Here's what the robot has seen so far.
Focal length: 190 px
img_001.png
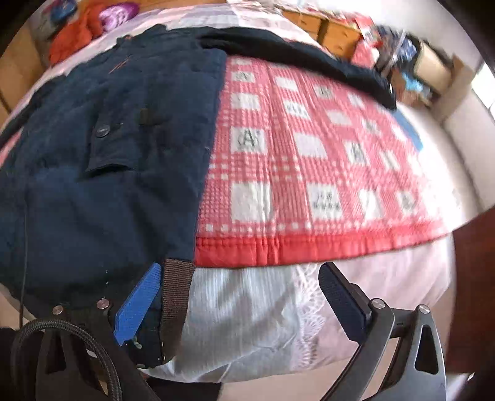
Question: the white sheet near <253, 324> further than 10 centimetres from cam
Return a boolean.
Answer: true

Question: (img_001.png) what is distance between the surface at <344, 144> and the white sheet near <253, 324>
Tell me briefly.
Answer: Looks like 26.7 centimetres.

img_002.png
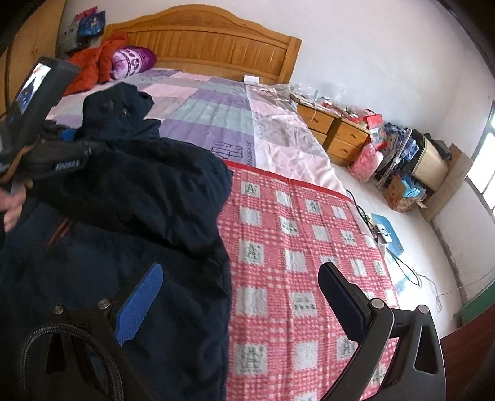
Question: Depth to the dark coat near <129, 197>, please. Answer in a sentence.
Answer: That's 22.6 centimetres.

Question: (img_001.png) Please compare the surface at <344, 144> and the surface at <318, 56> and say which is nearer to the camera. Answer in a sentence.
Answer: The nearer one is the surface at <344, 144>.

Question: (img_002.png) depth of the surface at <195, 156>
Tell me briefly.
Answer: About 30.0 centimetres.

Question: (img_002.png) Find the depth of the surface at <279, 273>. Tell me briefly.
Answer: Roughly 28.3 centimetres from the viewpoint.

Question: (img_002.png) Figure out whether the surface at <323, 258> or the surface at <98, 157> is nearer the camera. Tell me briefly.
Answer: Looks like the surface at <98, 157>.

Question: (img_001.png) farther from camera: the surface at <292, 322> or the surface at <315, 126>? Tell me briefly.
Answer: The surface at <315, 126>.

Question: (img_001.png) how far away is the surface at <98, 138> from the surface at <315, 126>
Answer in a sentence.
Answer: It's about 29.9 centimetres.

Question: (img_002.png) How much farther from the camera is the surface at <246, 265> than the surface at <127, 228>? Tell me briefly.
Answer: Close to 6.2 centimetres.

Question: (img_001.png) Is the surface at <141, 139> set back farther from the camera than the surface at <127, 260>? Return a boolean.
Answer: true

